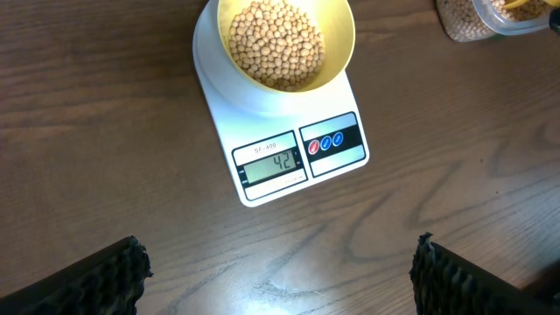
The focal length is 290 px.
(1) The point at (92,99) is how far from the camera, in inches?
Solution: 10.7in
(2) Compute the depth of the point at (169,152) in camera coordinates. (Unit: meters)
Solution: 0.286m
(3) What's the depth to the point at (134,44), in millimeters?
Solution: 285mm
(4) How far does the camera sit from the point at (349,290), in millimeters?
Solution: 319mm
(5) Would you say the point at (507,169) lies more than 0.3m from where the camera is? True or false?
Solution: true
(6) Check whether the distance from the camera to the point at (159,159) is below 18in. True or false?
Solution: true
